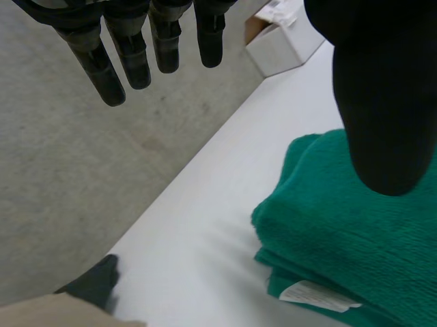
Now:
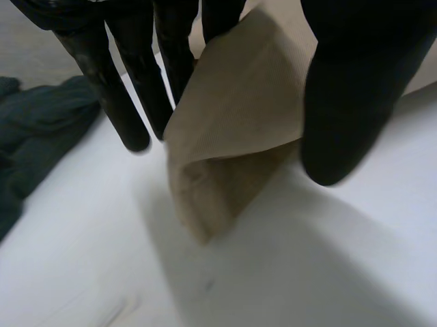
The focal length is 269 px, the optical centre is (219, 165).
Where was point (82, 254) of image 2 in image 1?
out of view
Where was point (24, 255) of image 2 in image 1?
out of view
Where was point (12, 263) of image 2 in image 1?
out of view
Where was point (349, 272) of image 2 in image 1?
out of view
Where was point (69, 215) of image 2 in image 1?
out of view
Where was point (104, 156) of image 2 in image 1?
out of view
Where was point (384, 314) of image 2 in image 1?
out of view
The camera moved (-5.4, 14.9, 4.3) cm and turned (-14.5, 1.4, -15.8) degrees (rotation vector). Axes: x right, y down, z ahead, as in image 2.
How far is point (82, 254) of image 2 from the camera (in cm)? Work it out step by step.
In image 1: out of view, so can't triangulate
Estimated depth ≈ 18.2 cm
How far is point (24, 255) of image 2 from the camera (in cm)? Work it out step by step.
In image 1: out of view, so can't triangulate
Estimated depth ≈ 21.5 cm
